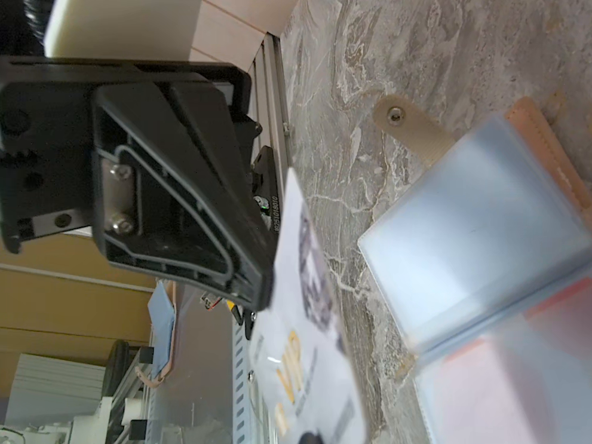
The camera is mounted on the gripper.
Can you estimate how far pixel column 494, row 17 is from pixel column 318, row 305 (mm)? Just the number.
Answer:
192
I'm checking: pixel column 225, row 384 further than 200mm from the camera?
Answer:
yes
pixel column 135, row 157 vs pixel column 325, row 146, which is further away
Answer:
pixel column 325, row 146
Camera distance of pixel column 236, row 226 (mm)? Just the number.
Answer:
113
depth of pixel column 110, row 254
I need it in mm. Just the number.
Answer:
146
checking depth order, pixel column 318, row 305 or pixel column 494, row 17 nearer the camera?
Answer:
pixel column 318, row 305
